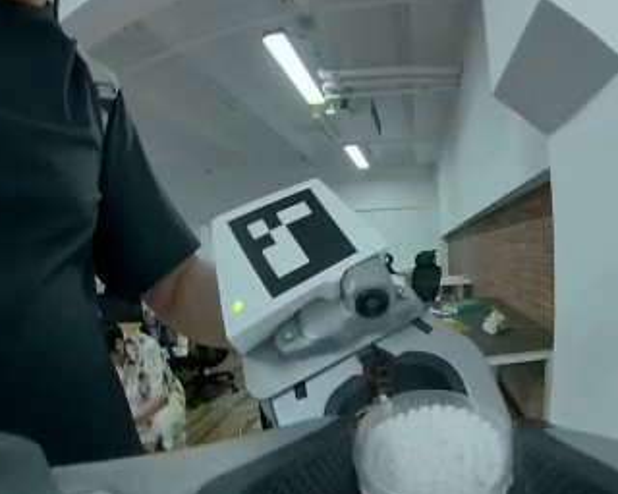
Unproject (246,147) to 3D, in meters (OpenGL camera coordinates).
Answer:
(-1.209, 1.808, -5.617)

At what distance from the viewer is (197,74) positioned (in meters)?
3.518

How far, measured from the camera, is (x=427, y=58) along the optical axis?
274.4cm

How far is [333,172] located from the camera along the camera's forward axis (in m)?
5.854

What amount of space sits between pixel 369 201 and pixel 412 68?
3023 mm

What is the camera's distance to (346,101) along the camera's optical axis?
11.462ft

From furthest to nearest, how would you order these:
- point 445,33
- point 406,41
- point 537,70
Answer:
point 406,41 → point 445,33 → point 537,70

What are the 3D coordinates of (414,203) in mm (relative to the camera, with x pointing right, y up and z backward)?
(1910, 851, -5223)

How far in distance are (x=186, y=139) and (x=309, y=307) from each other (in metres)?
5.588

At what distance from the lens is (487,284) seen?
220.4cm

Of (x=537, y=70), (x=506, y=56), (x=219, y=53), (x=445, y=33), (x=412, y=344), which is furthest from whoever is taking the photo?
(x=219, y=53)

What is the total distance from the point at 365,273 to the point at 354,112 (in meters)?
4.066

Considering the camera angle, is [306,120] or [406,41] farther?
[306,120]

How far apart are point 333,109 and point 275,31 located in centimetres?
140.0

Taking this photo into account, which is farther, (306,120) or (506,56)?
(306,120)

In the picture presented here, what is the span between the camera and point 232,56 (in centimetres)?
320.8

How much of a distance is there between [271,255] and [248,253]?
0.47 inches

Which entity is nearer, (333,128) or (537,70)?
(537,70)

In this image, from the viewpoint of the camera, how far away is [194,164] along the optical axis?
585.5cm

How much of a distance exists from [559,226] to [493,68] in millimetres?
527

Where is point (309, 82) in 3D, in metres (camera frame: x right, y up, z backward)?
(-0.086, 1.760, -3.067)

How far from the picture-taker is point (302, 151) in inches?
232.28

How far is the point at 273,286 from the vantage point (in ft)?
0.490
